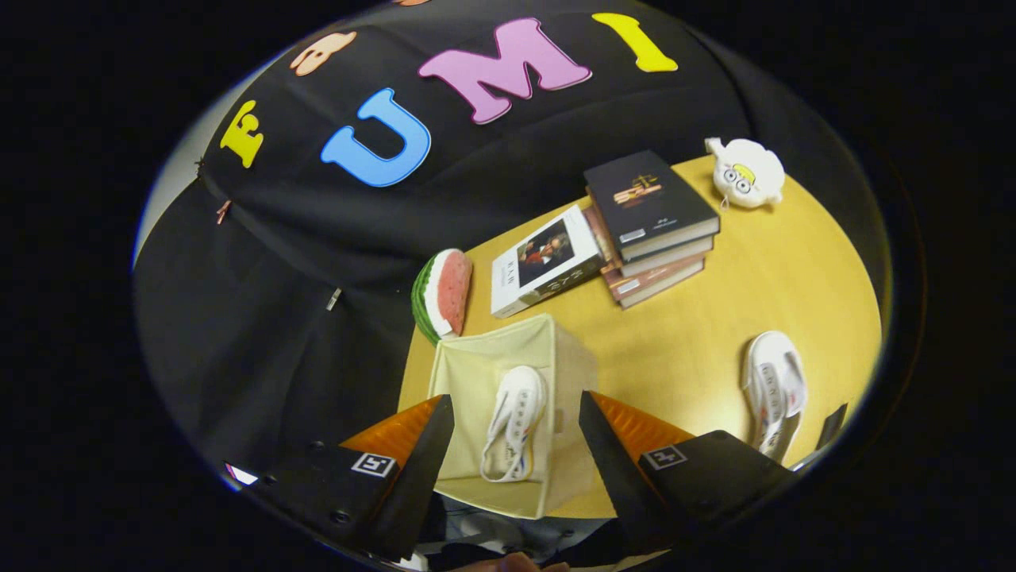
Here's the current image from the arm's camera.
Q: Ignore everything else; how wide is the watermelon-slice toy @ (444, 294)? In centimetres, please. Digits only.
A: 13.1
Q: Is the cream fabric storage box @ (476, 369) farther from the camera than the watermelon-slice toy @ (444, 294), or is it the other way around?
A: watermelon-slice toy
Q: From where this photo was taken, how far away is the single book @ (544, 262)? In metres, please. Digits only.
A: 0.488
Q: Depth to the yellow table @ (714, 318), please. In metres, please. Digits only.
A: 0.306
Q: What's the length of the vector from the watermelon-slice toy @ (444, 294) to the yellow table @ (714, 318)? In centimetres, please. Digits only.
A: 53.0
